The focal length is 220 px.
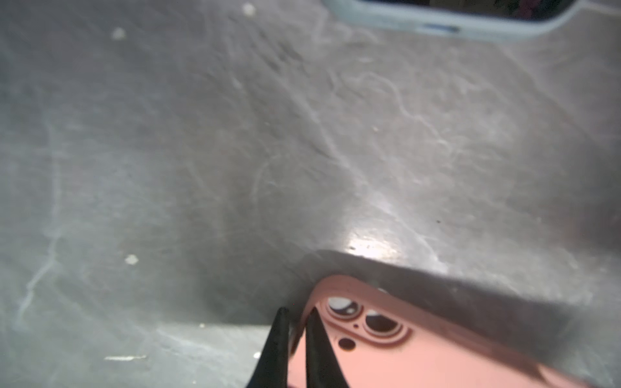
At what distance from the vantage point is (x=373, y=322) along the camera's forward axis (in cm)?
9.6

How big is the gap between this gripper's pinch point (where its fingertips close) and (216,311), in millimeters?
35

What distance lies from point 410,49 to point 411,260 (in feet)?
0.24

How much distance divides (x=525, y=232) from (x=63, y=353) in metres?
0.21

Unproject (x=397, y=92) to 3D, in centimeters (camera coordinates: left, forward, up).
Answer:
(-3.3, 7.2, 3.2)

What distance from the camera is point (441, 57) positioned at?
0.07 metres

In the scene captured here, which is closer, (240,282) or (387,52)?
(387,52)

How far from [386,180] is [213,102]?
65 mm

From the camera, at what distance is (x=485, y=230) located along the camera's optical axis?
8.9 centimetres

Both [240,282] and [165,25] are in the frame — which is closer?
[165,25]

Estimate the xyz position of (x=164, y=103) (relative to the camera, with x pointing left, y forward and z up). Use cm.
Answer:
(4.3, 7.0, 2.8)

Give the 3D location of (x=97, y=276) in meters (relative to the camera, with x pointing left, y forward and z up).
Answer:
(0.082, 0.088, -0.031)

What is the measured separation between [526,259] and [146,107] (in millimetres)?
159

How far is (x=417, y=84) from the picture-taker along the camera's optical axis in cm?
7.1

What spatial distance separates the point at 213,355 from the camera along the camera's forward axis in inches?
4.06

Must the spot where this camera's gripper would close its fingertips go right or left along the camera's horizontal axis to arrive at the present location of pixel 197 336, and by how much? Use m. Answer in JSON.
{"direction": "left", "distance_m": 0.045}

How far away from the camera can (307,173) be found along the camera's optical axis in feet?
0.26

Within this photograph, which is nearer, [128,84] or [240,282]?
[128,84]

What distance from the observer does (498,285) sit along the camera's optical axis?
0.10 m

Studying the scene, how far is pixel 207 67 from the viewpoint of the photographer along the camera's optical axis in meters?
0.07

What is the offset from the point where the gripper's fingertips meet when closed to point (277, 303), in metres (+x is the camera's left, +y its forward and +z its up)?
(0.008, 0.001, 0.007)

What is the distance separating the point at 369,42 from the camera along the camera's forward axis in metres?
0.07

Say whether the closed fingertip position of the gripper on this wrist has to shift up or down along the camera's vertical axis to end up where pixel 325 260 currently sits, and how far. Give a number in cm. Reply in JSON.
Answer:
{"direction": "up", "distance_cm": 2.6}

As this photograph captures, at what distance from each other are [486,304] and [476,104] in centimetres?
8.5

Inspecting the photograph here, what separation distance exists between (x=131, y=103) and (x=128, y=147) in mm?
14
